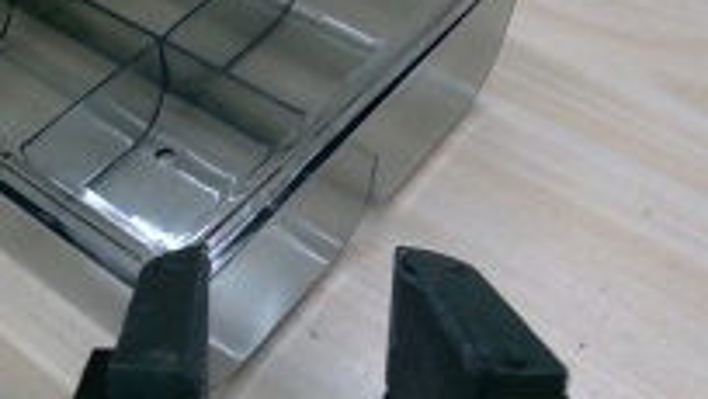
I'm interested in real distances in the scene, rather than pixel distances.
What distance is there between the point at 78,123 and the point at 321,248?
3.12 inches

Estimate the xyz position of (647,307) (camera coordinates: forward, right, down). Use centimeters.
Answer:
(17.6, 6.3, 2.4)

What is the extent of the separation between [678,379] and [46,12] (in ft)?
0.597

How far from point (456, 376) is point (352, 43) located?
154 mm

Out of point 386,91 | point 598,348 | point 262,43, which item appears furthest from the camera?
point 262,43

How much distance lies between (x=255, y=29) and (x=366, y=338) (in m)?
0.101

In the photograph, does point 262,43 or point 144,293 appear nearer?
point 144,293

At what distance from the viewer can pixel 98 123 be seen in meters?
0.193

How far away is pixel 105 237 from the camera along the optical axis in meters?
0.120

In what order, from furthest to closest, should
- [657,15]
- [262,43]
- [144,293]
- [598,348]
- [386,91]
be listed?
1. [657,15]
2. [262,43]
3. [598,348]
4. [386,91]
5. [144,293]

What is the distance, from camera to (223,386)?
15.3cm

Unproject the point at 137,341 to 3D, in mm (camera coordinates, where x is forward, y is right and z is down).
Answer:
(72, -22, 14)

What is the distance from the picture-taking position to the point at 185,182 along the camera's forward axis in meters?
0.183

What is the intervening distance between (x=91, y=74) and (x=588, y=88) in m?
0.136

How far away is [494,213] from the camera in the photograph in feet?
0.620

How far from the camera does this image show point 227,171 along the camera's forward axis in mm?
186

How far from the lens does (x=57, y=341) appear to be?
0.156 meters

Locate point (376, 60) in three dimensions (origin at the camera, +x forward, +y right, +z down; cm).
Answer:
(14.7, 0.3, -2.6)

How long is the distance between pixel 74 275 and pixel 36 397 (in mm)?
31

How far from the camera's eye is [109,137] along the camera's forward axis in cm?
19.0

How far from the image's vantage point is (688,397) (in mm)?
163

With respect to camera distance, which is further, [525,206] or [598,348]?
[525,206]

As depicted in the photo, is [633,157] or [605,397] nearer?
[605,397]
